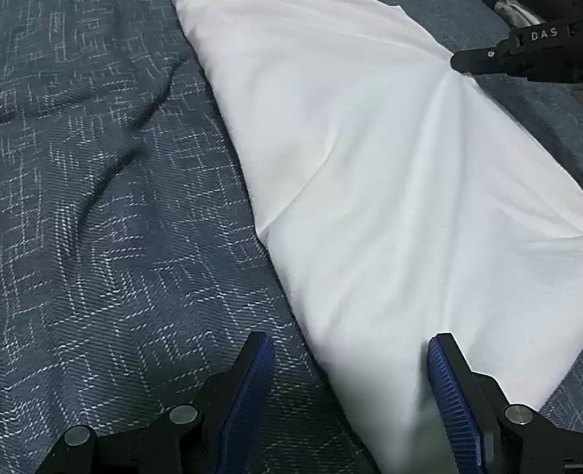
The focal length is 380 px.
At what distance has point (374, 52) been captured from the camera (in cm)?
22.8

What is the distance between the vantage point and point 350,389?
0.396 ft

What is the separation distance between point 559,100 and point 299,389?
515 millimetres

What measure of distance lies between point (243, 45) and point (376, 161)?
9.8cm

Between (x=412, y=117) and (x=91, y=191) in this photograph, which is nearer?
(x=91, y=191)

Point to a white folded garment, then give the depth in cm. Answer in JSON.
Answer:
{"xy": [379, 164], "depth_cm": 17.3}

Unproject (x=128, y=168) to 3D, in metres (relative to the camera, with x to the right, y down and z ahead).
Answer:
(-0.076, -0.031, 0.160)

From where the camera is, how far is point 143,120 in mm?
173

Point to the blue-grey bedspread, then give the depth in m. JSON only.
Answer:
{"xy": [40, 127], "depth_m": 0.149}

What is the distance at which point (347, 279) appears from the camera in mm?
138

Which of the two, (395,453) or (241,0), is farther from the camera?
(241,0)

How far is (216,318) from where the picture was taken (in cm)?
13.8

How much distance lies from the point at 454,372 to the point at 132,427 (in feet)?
0.343

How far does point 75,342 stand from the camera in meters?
0.117

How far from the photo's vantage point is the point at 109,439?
0.071m

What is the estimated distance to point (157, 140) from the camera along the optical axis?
0.175 meters

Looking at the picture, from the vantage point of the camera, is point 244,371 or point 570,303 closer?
point 244,371

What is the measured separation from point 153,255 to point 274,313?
5.4 cm

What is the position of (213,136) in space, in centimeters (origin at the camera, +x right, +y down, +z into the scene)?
(-4.2, -5.1, 18.7)
